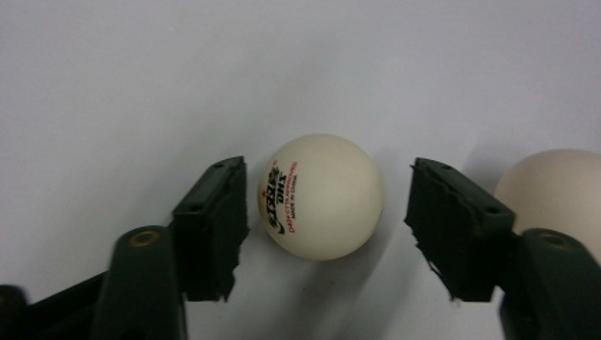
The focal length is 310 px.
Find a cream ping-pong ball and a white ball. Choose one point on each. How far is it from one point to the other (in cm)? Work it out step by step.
Cream ping-pong ball: pixel (319, 194), depth ~ 8.2 cm
White ball: pixel (549, 187), depth ~ 9.1 cm
Difference in the image plane ~ 6.9 cm
Depth difference = 9.1 - 8.2 = 0.9 cm
Total distance = sqrt(difference in the image plane**2 + depth difference**2) = sqrt(6.9**2 + 0.9**2) = 7.0 cm
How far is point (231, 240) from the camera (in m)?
0.079
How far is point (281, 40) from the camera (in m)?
0.144
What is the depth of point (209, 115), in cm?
12.9
